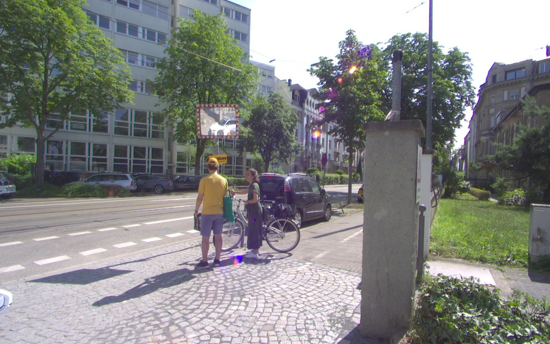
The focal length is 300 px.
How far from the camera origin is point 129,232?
7.93m

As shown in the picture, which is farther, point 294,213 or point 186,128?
point 186,128

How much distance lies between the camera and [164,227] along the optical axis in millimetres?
8704

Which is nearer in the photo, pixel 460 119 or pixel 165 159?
pixel 460 119

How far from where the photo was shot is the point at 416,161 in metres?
2.63

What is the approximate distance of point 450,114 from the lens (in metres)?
24.9

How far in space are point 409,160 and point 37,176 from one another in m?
25.9

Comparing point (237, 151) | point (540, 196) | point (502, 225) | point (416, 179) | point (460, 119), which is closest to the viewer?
point (416, 179)

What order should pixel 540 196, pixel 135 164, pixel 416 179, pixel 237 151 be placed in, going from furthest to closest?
pixel 237 151 > pixel 135 164 > pixel 540 196 > pixel 416 179

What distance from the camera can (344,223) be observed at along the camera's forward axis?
34.2 ft

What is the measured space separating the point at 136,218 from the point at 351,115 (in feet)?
35.9

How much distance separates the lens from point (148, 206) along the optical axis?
1355 centimetres

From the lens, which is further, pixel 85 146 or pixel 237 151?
pixel 237 151

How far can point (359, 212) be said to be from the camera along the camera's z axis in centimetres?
1377

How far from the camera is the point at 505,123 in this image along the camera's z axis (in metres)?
31.7

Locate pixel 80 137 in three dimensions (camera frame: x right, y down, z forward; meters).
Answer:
(-18.92, -3.27, 28.94)

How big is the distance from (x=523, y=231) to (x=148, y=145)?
1267 inches

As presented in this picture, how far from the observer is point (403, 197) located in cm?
267

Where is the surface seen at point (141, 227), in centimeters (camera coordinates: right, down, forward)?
(-385, 155, 855)

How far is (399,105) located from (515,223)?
28.7ft

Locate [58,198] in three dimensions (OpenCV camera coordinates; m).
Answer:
(-11.98, 1.41, 16.47)

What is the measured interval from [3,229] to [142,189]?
15.6 meters

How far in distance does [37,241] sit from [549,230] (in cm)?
994
